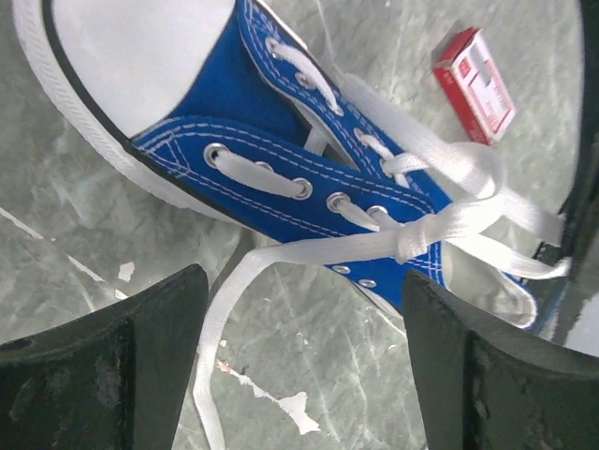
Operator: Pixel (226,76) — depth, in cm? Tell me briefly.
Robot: Pixel (226,76) is at a depth of 14.5cm.
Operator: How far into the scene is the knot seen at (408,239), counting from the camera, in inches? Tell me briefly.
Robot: Looking through the camera, the knot seen at (408,239) is about 5.7in away.
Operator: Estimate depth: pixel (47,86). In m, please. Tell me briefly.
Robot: The camera sees pixel (47,86) at a depth of 0.135m.
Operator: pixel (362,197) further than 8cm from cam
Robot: Yes
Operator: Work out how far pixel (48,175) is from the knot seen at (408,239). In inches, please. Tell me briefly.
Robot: The real-world distance between pixel (48,175) and the knot seen at (408,239) is approximately 5.5in.
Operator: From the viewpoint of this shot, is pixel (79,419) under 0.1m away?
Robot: Yes
